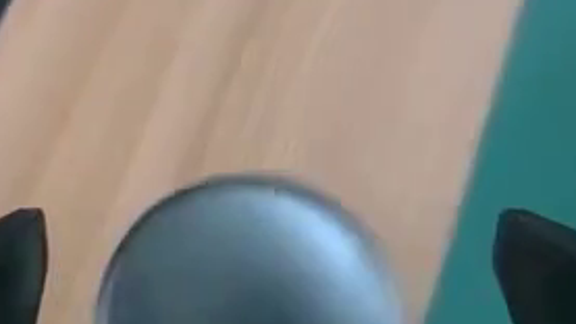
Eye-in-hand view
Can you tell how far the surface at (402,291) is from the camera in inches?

9.7

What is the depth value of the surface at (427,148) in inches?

10.2

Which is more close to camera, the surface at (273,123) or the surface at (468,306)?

surface at (273,123)

